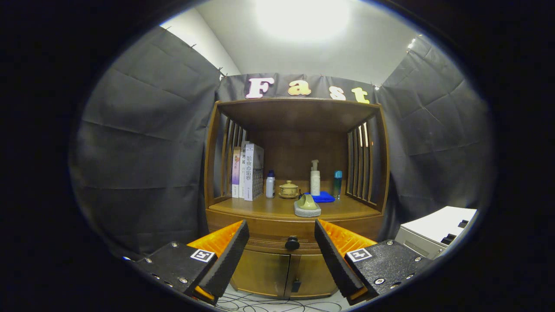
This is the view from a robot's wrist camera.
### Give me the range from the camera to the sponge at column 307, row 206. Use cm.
36.3 cm

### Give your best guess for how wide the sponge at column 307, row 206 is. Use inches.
2.8 in

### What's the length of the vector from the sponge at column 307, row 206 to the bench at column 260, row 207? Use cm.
16.4 cm

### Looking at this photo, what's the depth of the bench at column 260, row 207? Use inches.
17.4 in

